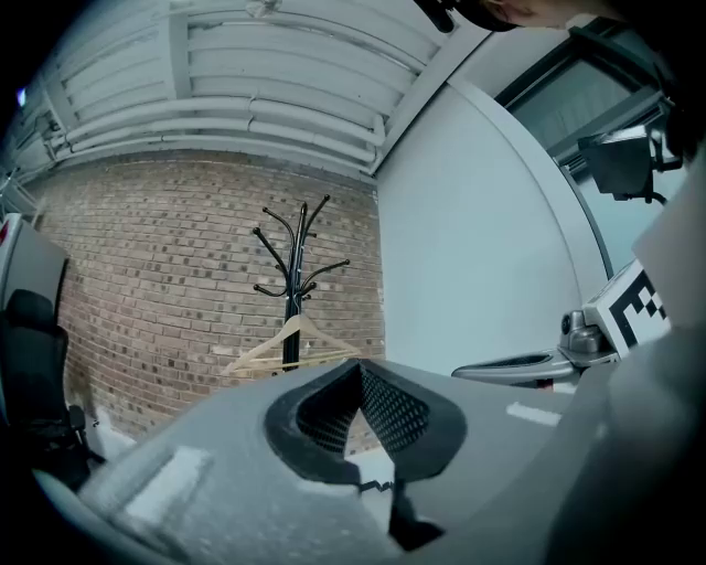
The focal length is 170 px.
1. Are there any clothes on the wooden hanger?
No, the wooden hanger is empty.
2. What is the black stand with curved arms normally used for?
Hanging coats and hats
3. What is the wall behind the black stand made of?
Brick
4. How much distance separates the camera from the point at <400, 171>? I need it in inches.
about 44.1 in
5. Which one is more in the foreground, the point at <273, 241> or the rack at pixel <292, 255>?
the rack at pixel <292, 255>
